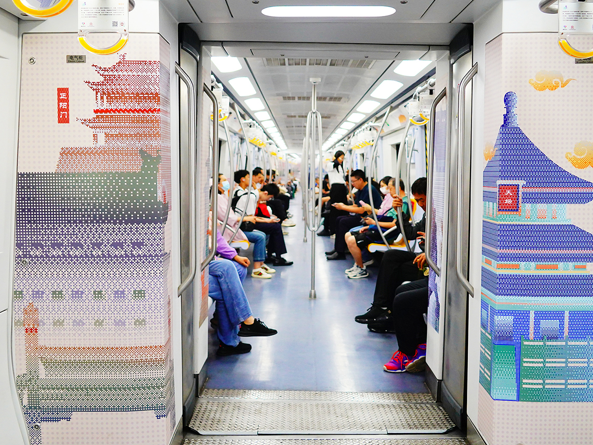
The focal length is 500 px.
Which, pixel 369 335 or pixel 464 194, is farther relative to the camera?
pixel 369 335

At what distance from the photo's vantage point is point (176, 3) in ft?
8.19

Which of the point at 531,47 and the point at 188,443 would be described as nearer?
the point at 531,47

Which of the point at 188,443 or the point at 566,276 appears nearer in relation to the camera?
the point at 566,276

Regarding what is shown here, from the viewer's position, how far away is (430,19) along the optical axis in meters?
2.69

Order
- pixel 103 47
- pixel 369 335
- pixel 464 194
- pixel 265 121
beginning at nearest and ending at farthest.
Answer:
pixel 103 47, pixel 464 194, pixel 369 335, pixel 265 121

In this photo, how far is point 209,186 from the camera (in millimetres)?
3635

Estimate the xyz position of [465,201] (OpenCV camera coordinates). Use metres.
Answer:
(0.95, -0.12, 2.76)

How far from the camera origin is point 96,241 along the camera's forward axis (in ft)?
7.89

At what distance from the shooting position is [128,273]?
2.42 meters

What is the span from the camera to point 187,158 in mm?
2867

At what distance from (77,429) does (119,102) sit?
5.21 ft

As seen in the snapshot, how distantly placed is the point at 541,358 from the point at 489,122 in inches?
47.4

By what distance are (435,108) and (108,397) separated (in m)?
2.60

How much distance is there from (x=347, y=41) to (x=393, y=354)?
8.54 feet

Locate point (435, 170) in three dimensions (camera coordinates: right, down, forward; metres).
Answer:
(0.96, -0.36, 3.38)

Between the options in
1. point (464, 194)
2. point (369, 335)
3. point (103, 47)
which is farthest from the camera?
point (369, 335)

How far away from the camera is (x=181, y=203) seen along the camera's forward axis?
112 inches

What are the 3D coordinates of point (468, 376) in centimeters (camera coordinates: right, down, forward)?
(98, 87, 280)

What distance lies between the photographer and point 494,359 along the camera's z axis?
245cm

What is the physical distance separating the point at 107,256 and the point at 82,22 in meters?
1.06

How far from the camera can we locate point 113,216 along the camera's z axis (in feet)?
7.85

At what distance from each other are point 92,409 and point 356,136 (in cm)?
1011
